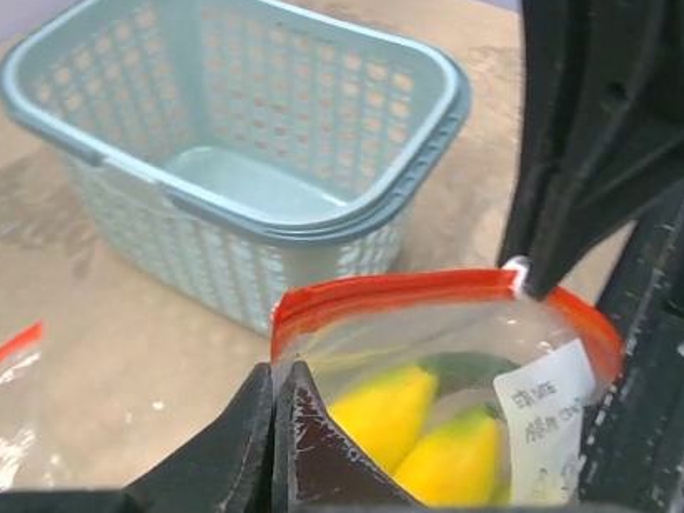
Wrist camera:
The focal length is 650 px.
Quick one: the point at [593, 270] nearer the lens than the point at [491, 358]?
Nope.
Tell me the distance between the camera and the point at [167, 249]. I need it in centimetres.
45.0 centimeters.
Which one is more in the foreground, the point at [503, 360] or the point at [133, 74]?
The point at [503, 360].
